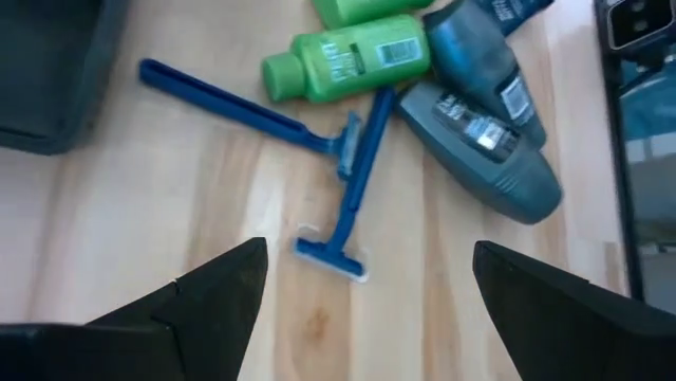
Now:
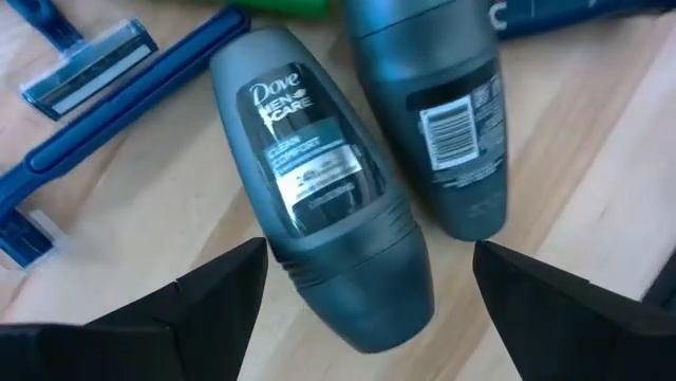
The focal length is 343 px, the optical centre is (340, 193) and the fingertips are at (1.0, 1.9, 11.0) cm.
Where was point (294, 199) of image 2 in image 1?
[492, 146]
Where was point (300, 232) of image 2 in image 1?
[501, 161]
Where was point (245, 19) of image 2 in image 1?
[392, 89]
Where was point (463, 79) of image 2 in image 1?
[514, 70]
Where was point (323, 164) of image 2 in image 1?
[493, 127]
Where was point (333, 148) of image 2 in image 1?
[491, 120]
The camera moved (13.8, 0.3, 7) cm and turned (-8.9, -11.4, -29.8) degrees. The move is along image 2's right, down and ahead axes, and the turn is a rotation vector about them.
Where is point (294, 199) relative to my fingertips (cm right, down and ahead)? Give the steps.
Same point in image 1: (492, 146)
Lens distortion: small
Corrected for the turn = (492, 146) rotated by (8.9, 11.4, 29.8) degrees = (602, 197)
Shift in x = 602 - 294 = 308 px
Pixels from centre = 602 - 340 = 262 px
Depth = (focal length × move right - pixels from centre × move ahead) / shift = (343 × 13.8 - 262 × 7) / 308 = (4733.4 - 1834) / 308 = 2899.4 / 308 = 9.4 cm
Right of the camera = (x - centre x) × depth / focal length = (294 - 340) × 9.4 / 343 = -1.3 cm
Down from the camera = (y - centre y) × depth / focal length = (199 - 193) × 9.4 / 343 = 0.2 cm
From the fingertips = (right, down, depth) - fingertips = (-1.3, 0.2, 9.4) - (1.0, 1.9, 11.0) = (-2.3, -1.7, -1.6) cm
Would closing now pinch that exact spot? no
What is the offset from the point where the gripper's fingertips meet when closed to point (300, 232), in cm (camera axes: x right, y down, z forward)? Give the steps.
Same point in image 1: (501, 161)
Lens distortion: small
Corrected for the turn = (501, 161) rotated by (8.9, 11.4, 29.8) degrees = (601, 217)
Shift in x = 601 - 300 = 301 px
Pixels from centre = 601 - 340 = 261 px
Depth = (focal length × move right - pixels from centre × move ahead) / shift = (343 × 13.8 - 261 × 7) / 301 = (4733.4 - 1827) / 301 = 2906.4 / 301 = 9.7 cm
Right of the camera = (x - centre x) × depth / focal length = (300 - 340) × 9.7 / 343 = -1.1 cm
Down from the camera = (y - centre y) × depth / focal length = (232 - 193) × 9.7 / 343 = 1.1 cm
From the fingertips = (right, down, depth) - fingertips = (-1.1, 1.1, 9.7) - (1.0, 1.9, 11.0) = (-2.1, -0.8, -1.3) cm
Would closing now pinch that exact spot? maybe
